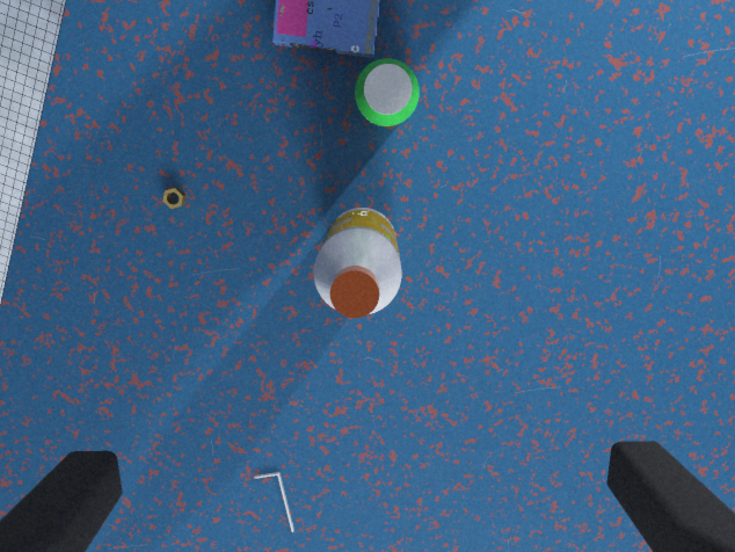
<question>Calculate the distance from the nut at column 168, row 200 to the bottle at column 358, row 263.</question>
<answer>around 21.8 cm</answer>
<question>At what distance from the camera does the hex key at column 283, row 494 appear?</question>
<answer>around 55.4 cm</answer>
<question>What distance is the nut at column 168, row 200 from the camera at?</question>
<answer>around 47.6 cm</answer>
